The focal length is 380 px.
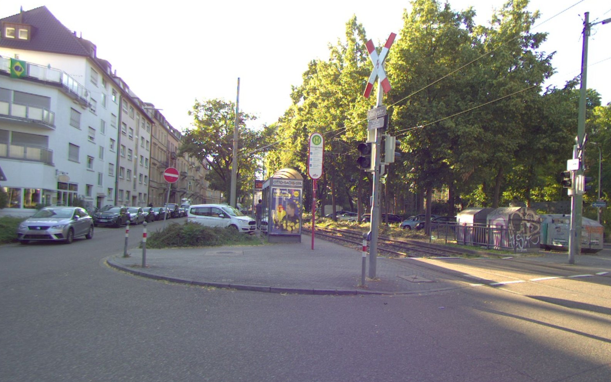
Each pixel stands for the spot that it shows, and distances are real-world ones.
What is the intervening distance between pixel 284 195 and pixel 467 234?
8.57 metres

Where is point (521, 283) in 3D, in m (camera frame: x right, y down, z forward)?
(4.64, 1.90, 8.06)

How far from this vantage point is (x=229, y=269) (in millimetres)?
8158

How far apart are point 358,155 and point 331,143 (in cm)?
2411

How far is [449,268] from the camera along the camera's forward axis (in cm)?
974

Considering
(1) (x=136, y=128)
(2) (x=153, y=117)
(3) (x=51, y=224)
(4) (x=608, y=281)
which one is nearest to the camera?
(4) (x=608, y=281)

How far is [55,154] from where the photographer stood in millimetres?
31084

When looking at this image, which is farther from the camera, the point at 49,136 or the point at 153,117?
the point at 153,117

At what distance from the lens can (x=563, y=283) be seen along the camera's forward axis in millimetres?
8146

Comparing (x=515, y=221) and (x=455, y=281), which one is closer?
(x=455, y=281)

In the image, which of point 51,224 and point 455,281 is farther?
point 51,224

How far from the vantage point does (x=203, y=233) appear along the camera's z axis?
1444 centimetres

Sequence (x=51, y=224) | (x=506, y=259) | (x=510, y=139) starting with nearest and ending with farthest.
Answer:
(x=506, y=259) → (x=51, y=224) → (x=510, y=139)

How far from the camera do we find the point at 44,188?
29.4m

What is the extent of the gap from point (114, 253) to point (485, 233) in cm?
1424

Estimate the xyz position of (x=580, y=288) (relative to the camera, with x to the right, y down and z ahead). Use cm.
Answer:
(556, 190, 758)

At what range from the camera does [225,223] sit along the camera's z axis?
62.4 ft

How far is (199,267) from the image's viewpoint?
8.38 metres

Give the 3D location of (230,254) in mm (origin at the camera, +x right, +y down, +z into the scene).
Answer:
(-2173, 1784, 10964)

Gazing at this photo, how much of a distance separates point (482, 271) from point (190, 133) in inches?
1230

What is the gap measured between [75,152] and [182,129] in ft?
32.3

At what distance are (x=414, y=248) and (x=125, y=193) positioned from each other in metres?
46.2

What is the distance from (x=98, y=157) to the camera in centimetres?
4097
